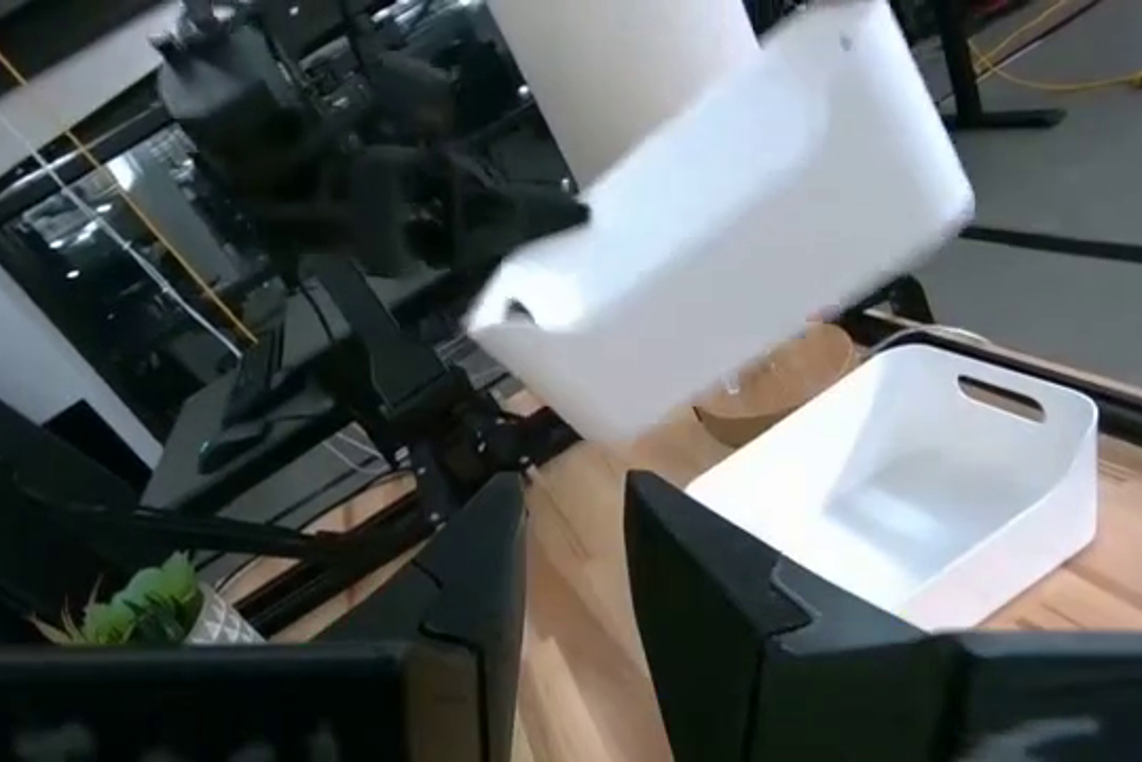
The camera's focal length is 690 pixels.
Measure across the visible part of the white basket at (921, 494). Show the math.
Physical size ≈ 15.9 cm
Edges: (843, 379), (998, 606)
Apparent size = √((998 − 843)² + (606 − 379)²) = 275 px
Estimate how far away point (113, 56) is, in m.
3.169
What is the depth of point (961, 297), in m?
2.053
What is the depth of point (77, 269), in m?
3.332
